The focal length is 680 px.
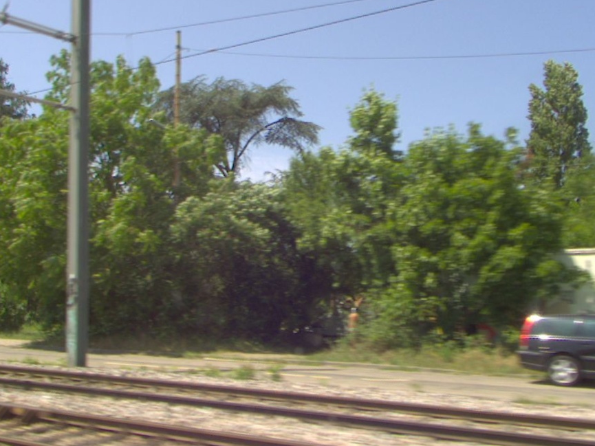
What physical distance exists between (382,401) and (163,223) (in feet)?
47.3

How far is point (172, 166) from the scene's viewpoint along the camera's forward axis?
83.8 ft

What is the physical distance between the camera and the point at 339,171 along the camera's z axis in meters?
22.4

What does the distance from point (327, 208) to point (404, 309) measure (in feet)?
19.7

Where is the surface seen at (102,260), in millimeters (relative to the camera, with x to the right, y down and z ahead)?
(-6764, 1247, 23201)

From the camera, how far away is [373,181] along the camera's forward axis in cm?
2239

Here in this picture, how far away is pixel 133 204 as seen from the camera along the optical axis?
2211cm

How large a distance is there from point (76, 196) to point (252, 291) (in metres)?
9.66

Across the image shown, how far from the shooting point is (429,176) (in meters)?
19.0

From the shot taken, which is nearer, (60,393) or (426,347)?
(60,393)

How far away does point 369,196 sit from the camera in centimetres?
2203

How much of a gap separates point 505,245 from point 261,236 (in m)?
8.66

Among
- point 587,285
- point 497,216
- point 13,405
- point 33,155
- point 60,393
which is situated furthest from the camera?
point 33,155

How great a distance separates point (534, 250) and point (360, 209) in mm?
6626

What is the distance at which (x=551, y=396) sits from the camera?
12.2 m

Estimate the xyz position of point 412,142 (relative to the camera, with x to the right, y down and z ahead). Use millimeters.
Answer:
(3571, -2382, 21578)

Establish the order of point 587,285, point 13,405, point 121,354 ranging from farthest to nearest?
point 121,354 > point 587,285 > point 13,405

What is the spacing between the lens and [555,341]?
1395 cm

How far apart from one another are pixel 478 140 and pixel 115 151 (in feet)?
48.2

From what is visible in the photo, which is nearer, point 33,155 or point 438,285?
point 438,285

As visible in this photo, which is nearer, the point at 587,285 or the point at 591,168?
the point at 587,285

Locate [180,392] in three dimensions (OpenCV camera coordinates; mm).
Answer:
(-2143, 2974, 12049)

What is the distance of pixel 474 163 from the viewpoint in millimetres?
19341
